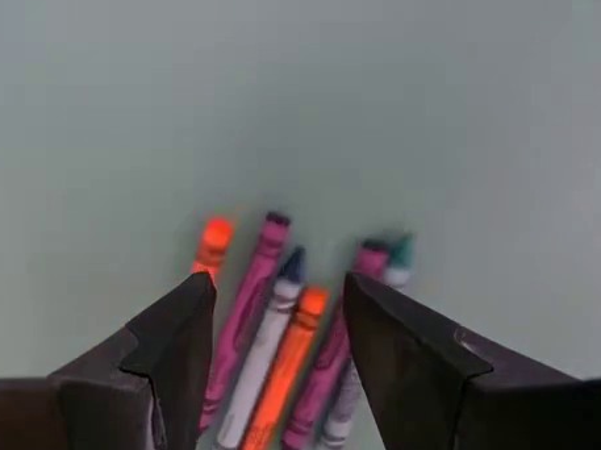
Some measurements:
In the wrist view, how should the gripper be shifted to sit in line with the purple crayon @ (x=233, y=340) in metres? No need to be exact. Correction is 0.01 meters left and 0.03 meters down.
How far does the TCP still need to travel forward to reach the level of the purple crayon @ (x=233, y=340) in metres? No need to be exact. That'd be 0.02 meters.
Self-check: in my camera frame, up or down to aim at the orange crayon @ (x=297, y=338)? The answer is down.
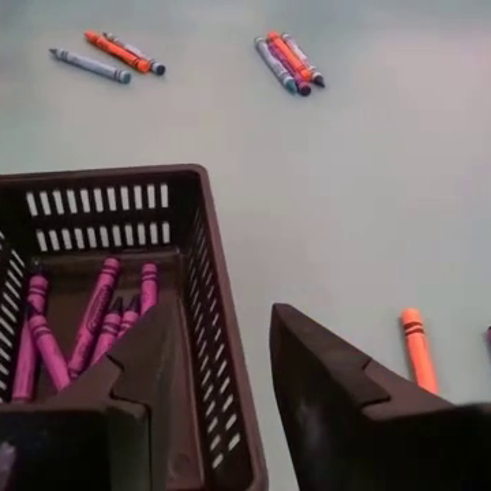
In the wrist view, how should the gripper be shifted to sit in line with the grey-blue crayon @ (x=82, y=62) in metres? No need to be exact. Correction is 0.10 meters left and 0.07 meters up.
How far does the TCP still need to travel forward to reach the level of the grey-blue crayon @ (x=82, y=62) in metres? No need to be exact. That'd be 0.32 meters.
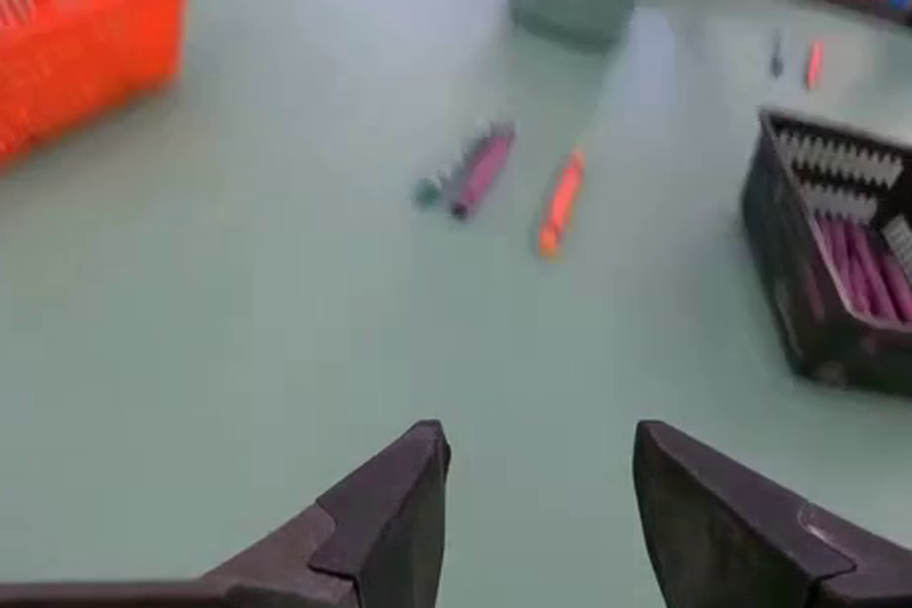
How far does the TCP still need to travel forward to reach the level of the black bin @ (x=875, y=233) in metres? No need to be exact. That'd be 0.27 meters.
